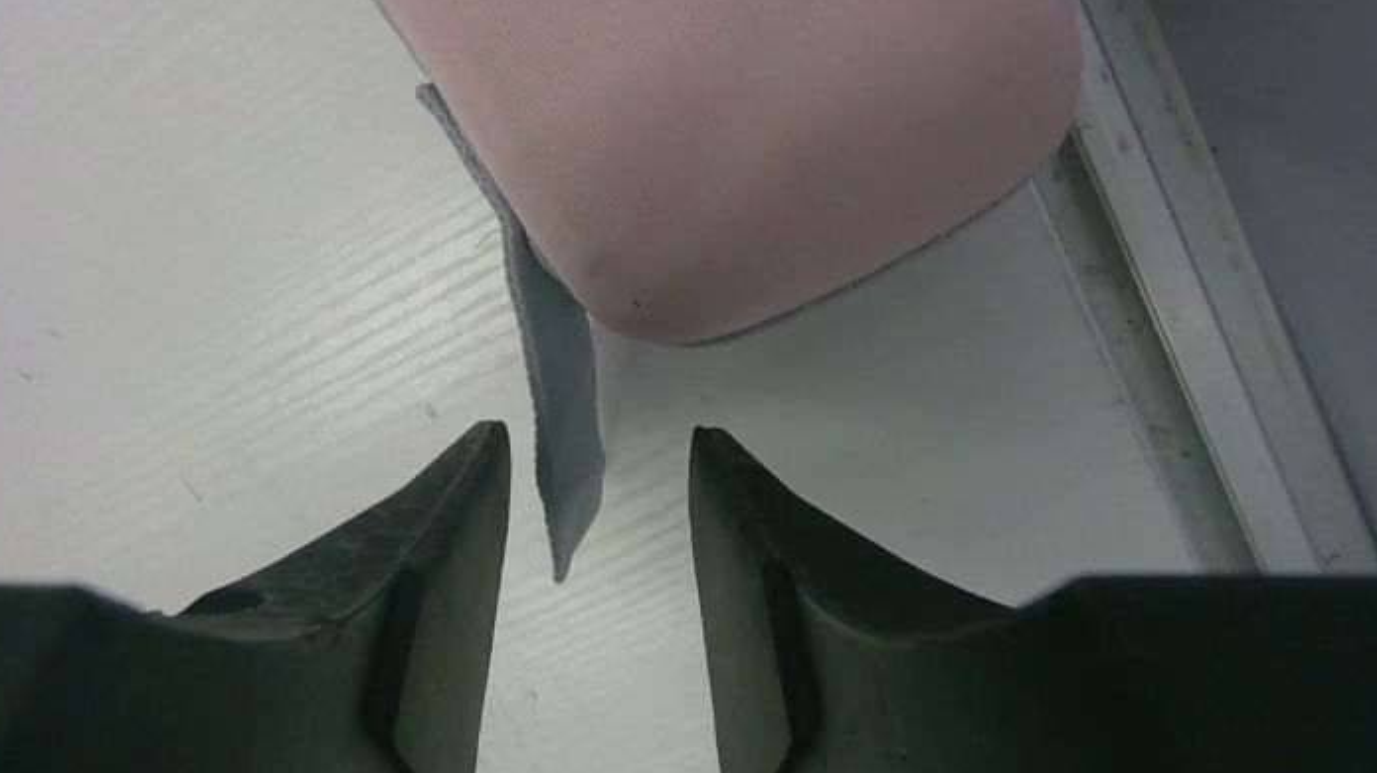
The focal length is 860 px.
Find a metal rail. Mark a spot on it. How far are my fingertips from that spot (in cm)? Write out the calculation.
Where the fingertips would meet: at (597, 440), depth ≈ 14.9 cm
Metal rail: at (1168, 218), depth ≈ 14.6 cm
Forward = object depth - fingertip depth = 14.6 - 14.9 = -0.3 cm
Right of the fingertips ≈ 9.8 cm
Down from the fingertips ≈ -3.8 cm
Total distance = sqrt(forward^2 + right^2 + down^2) = sqrt((-0.3)^2 + 9.8^2 + (-3.8)^2) = 10.5 cm
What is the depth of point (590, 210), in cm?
10.4
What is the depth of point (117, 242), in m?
0.175
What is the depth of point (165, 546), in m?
0.194
